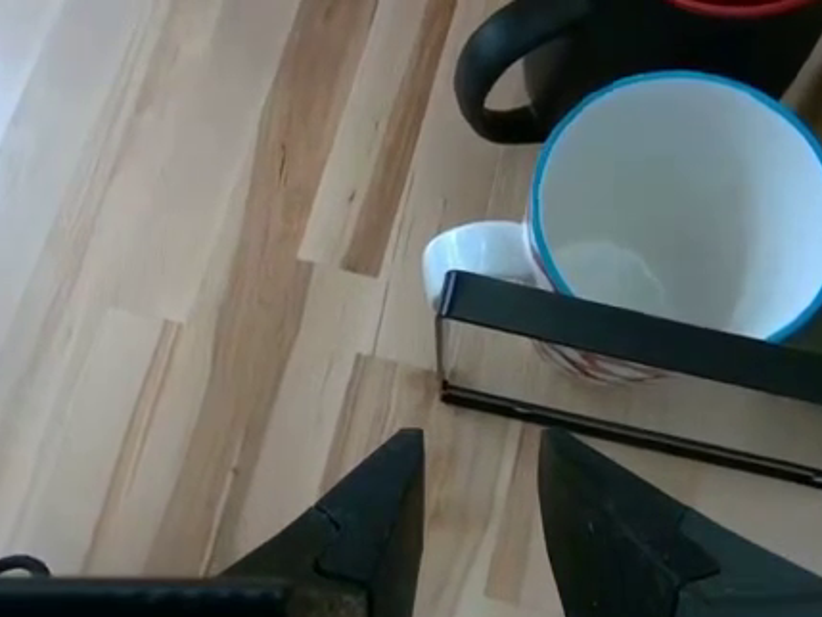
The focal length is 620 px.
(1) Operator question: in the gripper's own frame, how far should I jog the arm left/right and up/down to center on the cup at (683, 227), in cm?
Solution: Shift 8.1 centimeters to the right and 2.0 centimeters up.
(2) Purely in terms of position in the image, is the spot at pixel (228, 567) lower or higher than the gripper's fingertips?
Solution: In the image, the spot at pixel (228, 567) appears lower than the gripper's fingertips.
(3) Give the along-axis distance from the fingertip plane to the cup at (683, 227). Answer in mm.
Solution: That'd be 133 millimeters.
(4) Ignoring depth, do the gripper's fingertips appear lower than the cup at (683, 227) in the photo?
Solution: Yes.
